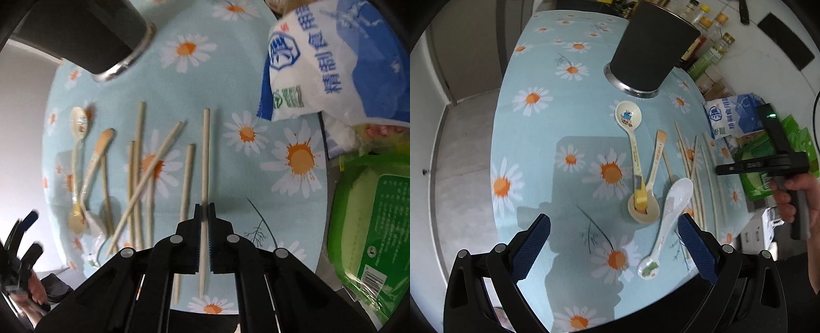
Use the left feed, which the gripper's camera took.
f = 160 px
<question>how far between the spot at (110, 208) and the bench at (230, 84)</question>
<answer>0.184 m</answer>
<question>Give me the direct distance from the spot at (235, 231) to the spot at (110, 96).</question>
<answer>0.206 m</answer>
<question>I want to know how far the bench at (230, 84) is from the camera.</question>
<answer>0.127 m</answer>
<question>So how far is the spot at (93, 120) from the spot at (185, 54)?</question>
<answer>0.140 m</answer>
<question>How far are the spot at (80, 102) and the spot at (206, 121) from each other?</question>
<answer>0.204 m</answer>
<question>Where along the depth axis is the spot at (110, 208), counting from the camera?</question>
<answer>0.157 m</answer>
